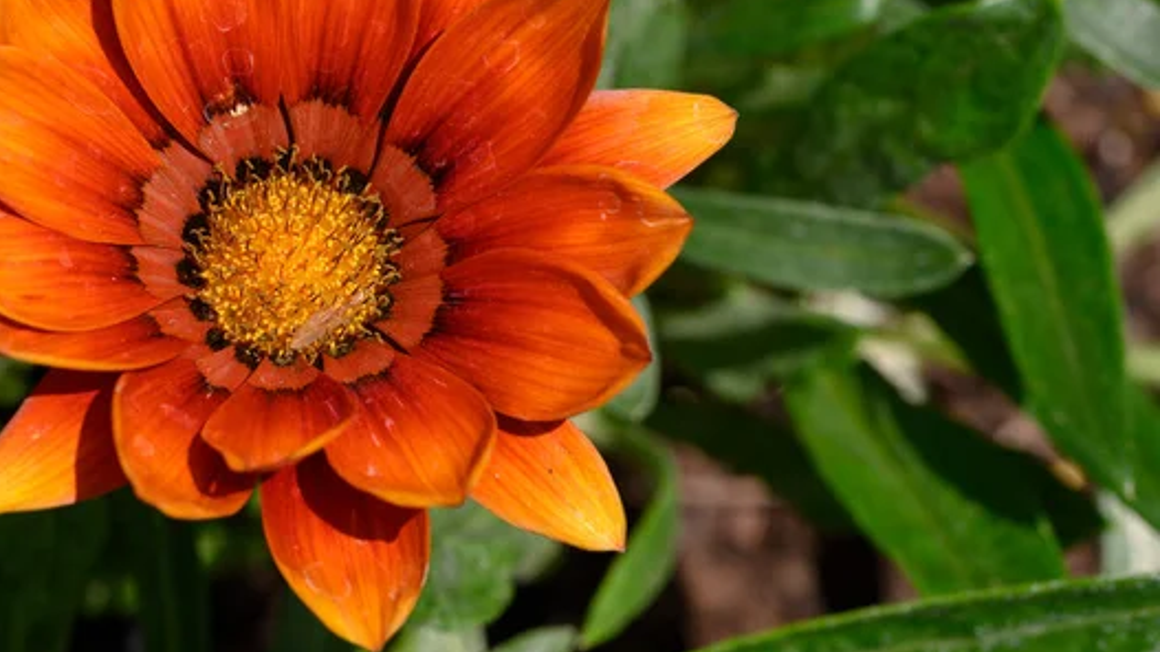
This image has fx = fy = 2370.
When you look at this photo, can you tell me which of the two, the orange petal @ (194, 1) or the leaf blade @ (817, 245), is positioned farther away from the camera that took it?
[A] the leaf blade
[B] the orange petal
[A]
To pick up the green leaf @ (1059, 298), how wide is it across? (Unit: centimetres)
1.2 cm
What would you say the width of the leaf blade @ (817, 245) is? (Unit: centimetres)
0.9 cm
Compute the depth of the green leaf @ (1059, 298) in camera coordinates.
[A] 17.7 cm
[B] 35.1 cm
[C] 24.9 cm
[C]
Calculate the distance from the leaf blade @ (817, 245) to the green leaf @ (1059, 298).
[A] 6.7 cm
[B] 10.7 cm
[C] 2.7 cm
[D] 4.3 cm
[C]
